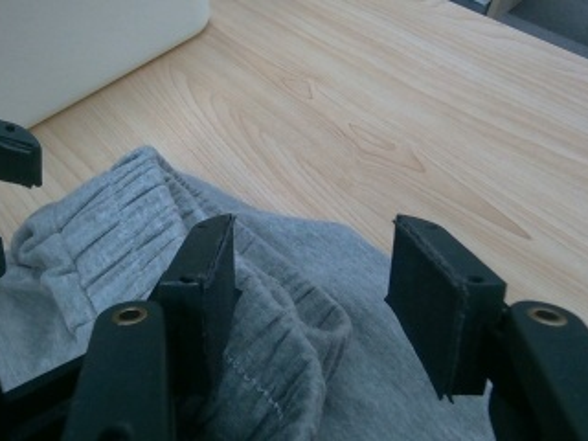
Question: Estimate the camera's range to the spot at [225, 280]. Tell me briefly.
Answer: The spot at [225, 280] sits 8.8 cm from the camera.

Question: Is the spot at [6, 359] set back farther from the camera than the spot at [513, 184]?
Answer: nope

Question: how far is the spot at [513, 184] from the spot at [225, 280] in real life
Tell me briefly.
Answer: Between the spot at [225, 280] and the spot at [513, 184], the distance is 22.8 cm.

Question: What's the straight distance from the spot at [539, 287] over to the spot at [10, 186]? Tell me briefly.
Answer: The distance separating the spot at [539, 287] and the spot at [10, 186] is roughly 32.1 cm.

